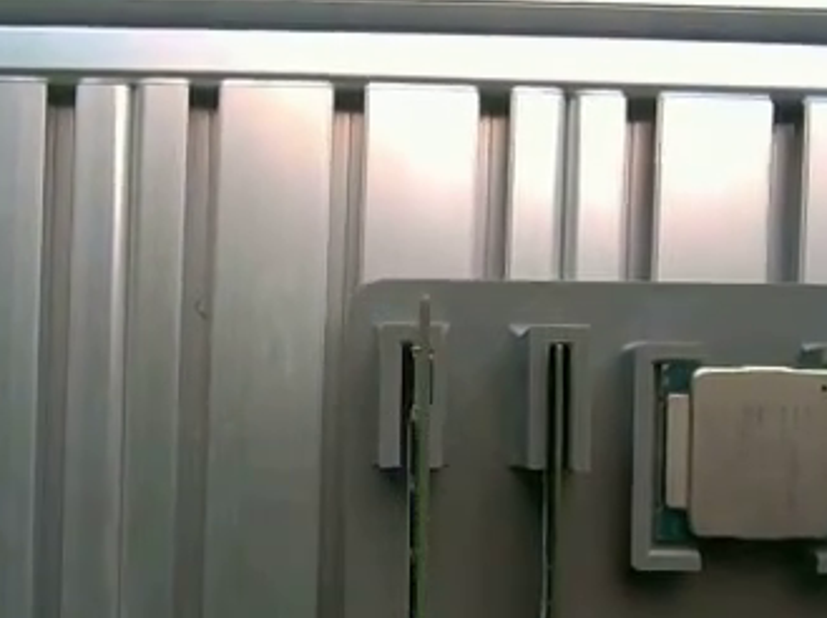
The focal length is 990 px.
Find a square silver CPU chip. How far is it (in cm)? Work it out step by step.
Location: (757, 433)
Endpoints: (757, 368), (757, 538)
Apparent span = 538 - 368 = 170 px
Actual span ~ 4.3 cm
Distance from the camera = focal length * actual span / apparent span = 990 * 4.3 / 170 = 25.0 cm
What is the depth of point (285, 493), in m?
0.271
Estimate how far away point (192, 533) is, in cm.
27.3
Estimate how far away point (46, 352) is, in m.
0.274
